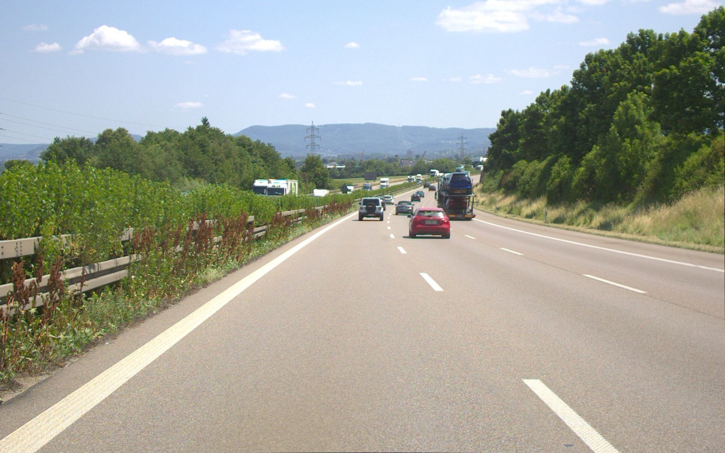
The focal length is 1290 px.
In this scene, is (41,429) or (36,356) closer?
(41,429)

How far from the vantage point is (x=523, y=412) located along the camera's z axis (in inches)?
378

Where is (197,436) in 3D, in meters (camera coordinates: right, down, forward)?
(-1.07, 1.40, 8.52)

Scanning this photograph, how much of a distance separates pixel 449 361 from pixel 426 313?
18.4 feet

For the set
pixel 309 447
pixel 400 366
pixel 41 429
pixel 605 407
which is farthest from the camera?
pixel 400 366

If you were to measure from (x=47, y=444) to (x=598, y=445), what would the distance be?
11.5 ft

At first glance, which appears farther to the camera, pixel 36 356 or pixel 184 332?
pixel 184 332

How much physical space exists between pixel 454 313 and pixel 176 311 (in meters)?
3.89

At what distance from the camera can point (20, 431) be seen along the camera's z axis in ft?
28.1

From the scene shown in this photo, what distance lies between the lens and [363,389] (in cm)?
1068

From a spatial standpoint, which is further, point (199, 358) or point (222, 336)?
point (222, 336)

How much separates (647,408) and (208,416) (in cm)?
334

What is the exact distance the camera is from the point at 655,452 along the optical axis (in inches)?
319

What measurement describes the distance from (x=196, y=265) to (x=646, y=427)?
12329mm

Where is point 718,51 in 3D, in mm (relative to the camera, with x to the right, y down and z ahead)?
(21330, -10078, 76911)

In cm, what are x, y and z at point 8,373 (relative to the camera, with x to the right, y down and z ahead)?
(-288, 123, 1061)

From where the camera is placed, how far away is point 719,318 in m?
18.2

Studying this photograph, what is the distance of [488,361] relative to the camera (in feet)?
41.8

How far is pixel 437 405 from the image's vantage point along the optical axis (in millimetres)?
9910

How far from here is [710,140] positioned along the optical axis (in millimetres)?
77890

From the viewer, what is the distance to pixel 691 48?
79526 millimetres

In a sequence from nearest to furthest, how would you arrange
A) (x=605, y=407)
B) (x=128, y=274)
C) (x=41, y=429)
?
(x=41, y=429) → (x=605, y=407) → (x=128, y=274)

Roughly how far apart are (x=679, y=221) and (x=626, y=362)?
55916 mm
